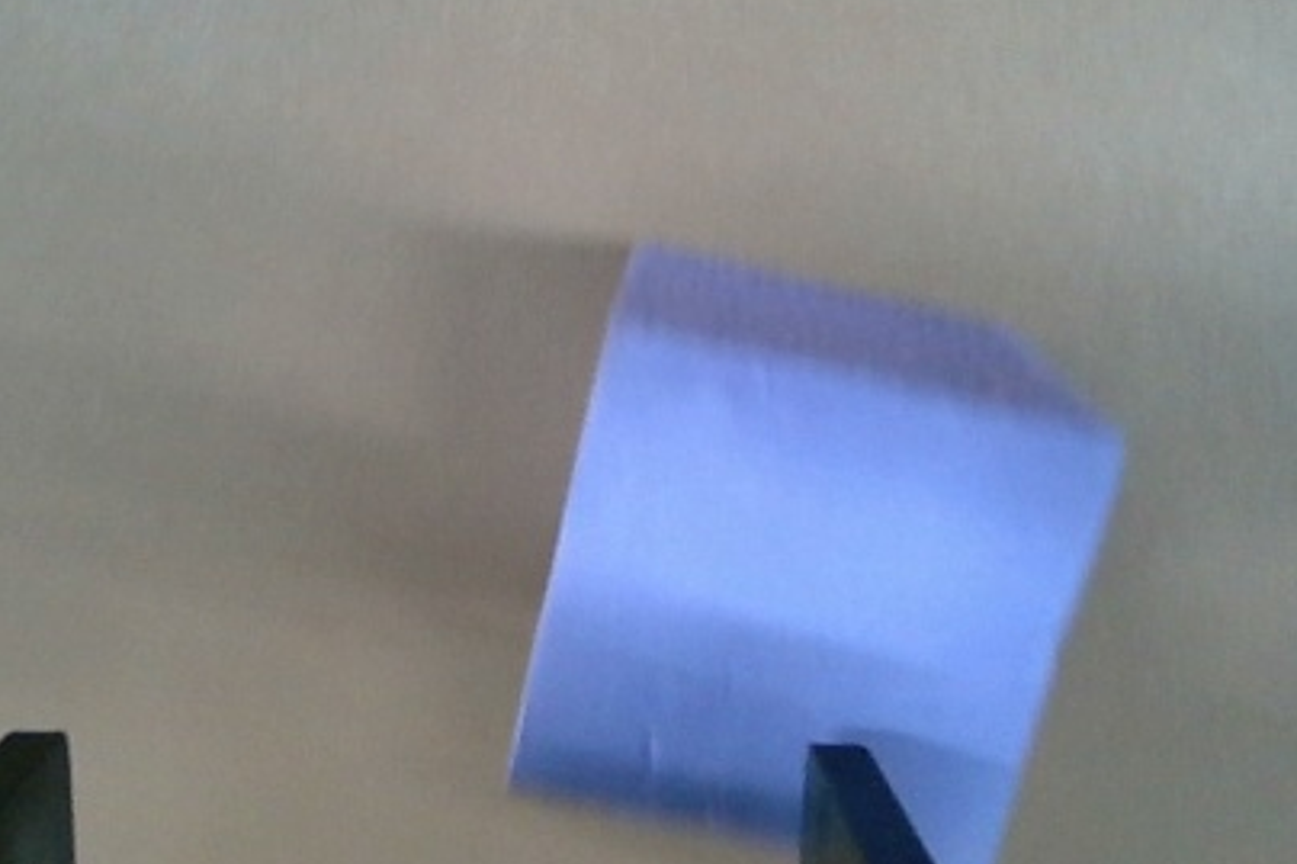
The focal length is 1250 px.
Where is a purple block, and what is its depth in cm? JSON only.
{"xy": [839, 505], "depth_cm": 13.7}
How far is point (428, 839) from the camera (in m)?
0.219
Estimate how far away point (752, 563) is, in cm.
13.9
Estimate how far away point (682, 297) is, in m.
0.166
